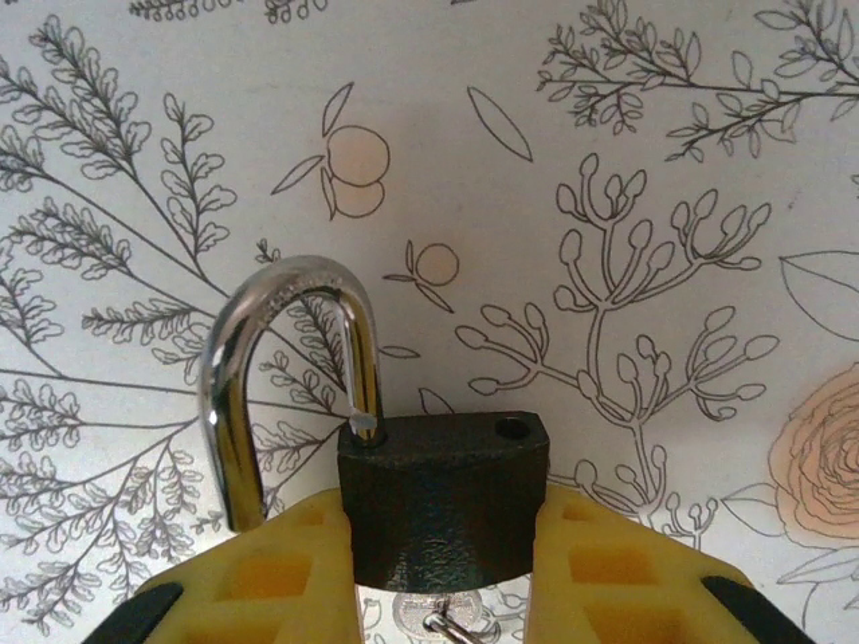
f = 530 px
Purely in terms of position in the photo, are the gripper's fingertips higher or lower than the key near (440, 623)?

Higher.

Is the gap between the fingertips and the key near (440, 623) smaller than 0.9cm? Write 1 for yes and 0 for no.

0

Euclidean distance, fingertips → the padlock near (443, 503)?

0.017m.

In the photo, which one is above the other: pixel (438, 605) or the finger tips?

The finger tips.

